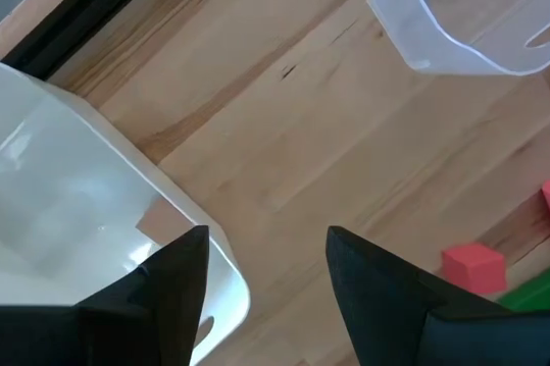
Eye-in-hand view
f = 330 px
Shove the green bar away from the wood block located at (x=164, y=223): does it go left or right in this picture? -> right
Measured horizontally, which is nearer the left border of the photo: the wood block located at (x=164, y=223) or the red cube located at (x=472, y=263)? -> the wood block
